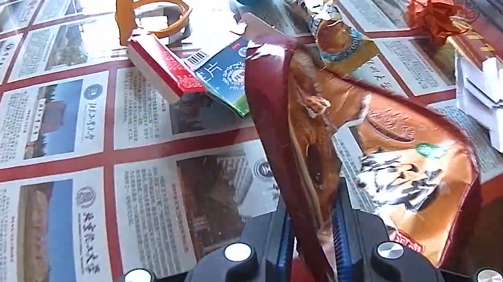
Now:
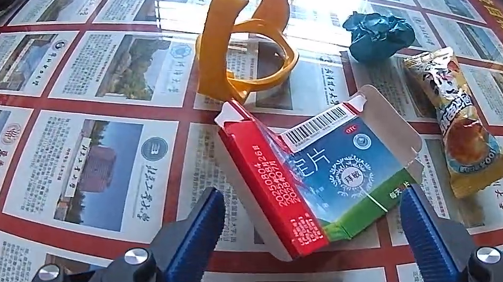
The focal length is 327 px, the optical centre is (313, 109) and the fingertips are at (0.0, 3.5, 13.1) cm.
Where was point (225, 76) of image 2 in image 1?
[135, 24]
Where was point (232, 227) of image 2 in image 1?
[155, 128]
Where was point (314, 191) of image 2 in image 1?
[212, 90]
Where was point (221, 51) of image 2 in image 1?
[129, 6]
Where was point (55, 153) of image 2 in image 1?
[19, 116]
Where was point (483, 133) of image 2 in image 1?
[346, 28]
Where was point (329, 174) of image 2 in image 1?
[222, 77]
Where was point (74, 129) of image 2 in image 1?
[31, 96]
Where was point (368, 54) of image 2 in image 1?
out of view
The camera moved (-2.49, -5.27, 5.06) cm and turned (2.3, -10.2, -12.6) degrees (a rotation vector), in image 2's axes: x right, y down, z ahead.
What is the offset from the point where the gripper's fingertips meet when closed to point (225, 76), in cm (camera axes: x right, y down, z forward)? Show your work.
Match in image 1: (135, 24)
Lens distortion: too large to triangulate
Depth ≈ 15.5 cm
Right of the camera = (x − centre x) × depth ÷ focal length = (225 − 313) × 15.5 ÷ 327 = -4.2 cm
Down from the camera = (y − centre y) × depth ÷ focal length = (76 − 109) × 15.5 ÷ 327 = -1.6 cm
From the fingertips = (right, down, depth) − fingertips = (-4.2, -1.6, 15.5) − (0.0, 3.5, 13.1) = (-4.2, -5.1, 2.4) cm
Between the fingers? no
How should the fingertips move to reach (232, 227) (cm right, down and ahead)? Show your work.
Match in image 1: (155, 128)
Lens distortion: too large to triangulate
Depth ≈ 13.9 cm
Right of the camera ≈ -3.7 cm
Down from the camera ≈ 5.4 cm
From the fingertips = (right, down, depth) − fingertips = (-3.7, 5.4, 13.9) − (0.0, 3.5, 13.1) = (-3.7, 1.9, 0.8) cm
Between the fingers? no
